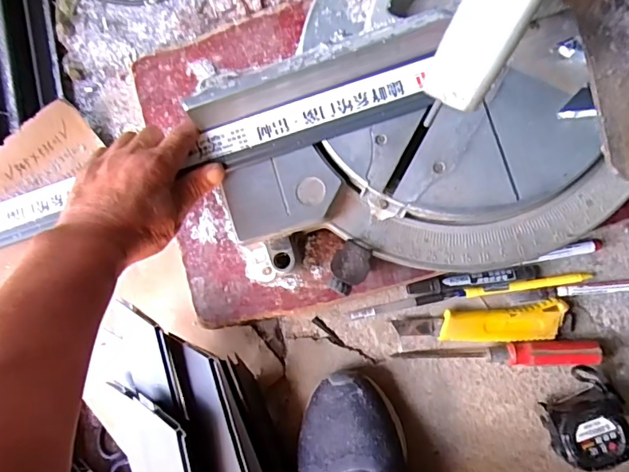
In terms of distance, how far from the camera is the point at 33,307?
276 millimetres

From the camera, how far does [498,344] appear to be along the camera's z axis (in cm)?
50.9

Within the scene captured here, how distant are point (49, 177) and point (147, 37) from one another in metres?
0.194

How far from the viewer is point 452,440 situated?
0.516 meters

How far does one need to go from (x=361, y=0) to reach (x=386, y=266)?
25.1cm

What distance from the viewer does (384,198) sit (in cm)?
43.2

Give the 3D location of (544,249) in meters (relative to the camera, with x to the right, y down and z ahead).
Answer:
(0.201, 0.012, 0.437)

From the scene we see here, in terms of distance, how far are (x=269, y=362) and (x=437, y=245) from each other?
0.729 feet

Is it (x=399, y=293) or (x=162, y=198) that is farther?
(x=399, y=293)

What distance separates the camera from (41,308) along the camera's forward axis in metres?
0.277

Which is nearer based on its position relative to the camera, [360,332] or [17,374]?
[17,374]

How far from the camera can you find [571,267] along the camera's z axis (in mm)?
521

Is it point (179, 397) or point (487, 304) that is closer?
point (179, 397)

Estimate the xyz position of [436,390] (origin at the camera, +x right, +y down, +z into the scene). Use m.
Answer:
(0.128, 0.163, 0.520)

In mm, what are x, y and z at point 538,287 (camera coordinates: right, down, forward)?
(227, 52, 507)

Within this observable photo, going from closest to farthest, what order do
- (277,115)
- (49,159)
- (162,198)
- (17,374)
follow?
(17,374) < (162,198) < (277,115) < (49,159)

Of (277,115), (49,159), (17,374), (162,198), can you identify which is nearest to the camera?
(17,374)

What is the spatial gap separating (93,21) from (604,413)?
68.3 centimetres

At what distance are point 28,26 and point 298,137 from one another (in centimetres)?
37.1

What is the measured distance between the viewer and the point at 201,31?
1.750 feet

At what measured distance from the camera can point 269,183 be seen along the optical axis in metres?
0.433

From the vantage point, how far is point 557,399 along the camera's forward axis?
514 millimetres

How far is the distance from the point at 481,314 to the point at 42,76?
1.818ft
